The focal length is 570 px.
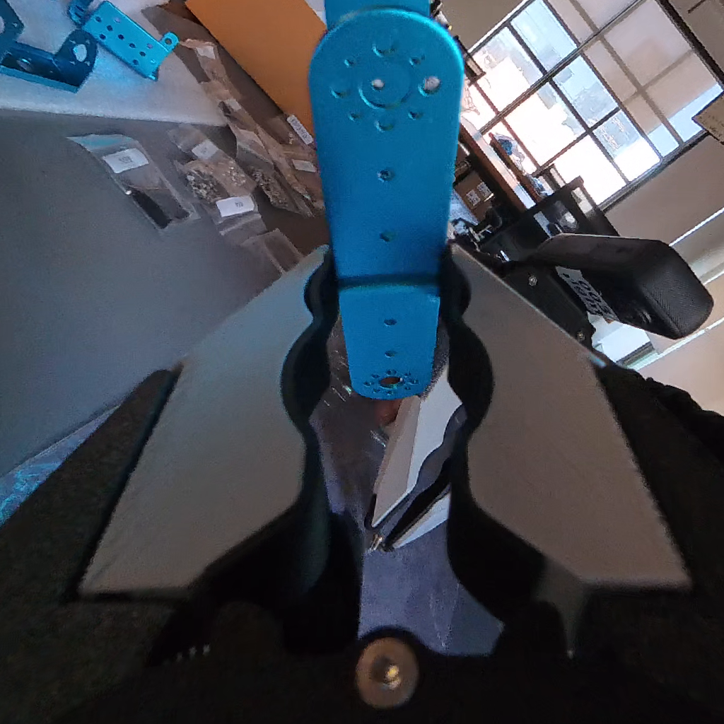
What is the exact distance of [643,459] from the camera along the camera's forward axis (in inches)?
3.03

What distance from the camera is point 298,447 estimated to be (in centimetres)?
8.1

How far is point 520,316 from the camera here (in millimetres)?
105

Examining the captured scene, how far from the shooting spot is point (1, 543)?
7.2cm

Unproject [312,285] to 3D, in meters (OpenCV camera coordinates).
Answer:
(-0.010, -0.016, 0.114)

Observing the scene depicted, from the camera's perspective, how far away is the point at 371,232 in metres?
0.12

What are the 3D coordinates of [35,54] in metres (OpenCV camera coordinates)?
(-0.159, -0.153, 0.275)

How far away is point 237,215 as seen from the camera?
1.151ft

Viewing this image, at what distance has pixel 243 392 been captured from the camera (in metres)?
0.09

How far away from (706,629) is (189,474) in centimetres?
6.2

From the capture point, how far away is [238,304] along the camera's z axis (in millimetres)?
305

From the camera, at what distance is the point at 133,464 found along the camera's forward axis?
8.1cm

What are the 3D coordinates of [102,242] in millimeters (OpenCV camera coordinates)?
(-112, -54, 250)
